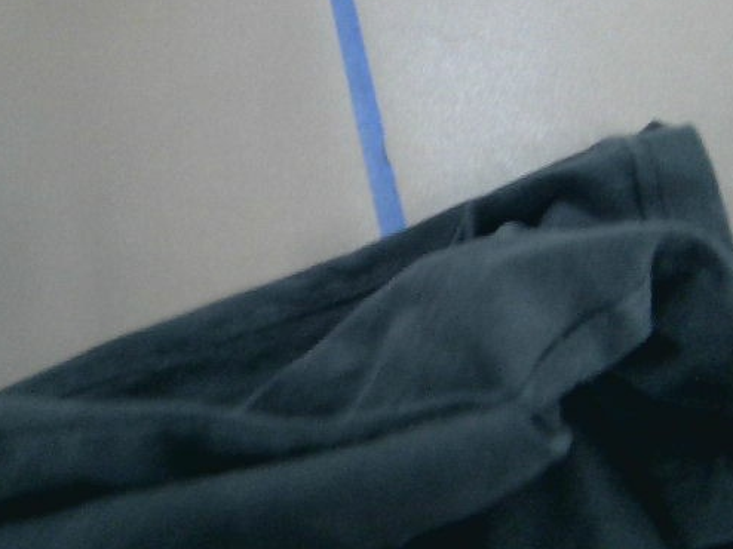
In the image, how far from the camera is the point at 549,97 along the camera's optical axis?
276mm

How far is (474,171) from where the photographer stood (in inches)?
10.35

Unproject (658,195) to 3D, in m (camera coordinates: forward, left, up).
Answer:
(0.218, -0.091, 0.025)

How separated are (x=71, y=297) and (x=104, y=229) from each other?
0.028 meters

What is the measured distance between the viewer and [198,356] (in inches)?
9.06

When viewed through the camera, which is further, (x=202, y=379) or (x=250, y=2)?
(x=250, y=2)

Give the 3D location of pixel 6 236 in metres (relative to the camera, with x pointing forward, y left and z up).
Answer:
(0.251, 0.134, 0.014)

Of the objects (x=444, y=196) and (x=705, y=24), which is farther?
(x=705, y=24)

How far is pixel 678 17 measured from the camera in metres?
0.292

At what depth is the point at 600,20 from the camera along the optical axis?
291 millimetres

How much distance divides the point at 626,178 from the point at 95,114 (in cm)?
20.1

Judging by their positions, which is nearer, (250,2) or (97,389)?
(97,389)

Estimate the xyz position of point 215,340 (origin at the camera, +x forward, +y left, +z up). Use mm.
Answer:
(228, 50, -22)

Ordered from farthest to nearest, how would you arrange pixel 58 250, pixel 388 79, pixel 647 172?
pixel 388 79
pixel 58 250
pixel 647 172

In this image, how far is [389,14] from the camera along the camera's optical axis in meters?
0.292

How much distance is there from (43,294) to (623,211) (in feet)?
0.657

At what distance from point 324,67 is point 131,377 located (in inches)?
5.72

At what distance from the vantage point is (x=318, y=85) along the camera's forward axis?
0.911ft

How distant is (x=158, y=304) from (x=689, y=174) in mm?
182

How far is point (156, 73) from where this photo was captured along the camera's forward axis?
11.01 inches

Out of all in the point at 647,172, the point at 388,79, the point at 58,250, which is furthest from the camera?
the point at 388,79

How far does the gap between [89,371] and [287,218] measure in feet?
0.285

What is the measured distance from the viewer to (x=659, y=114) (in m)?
0.273
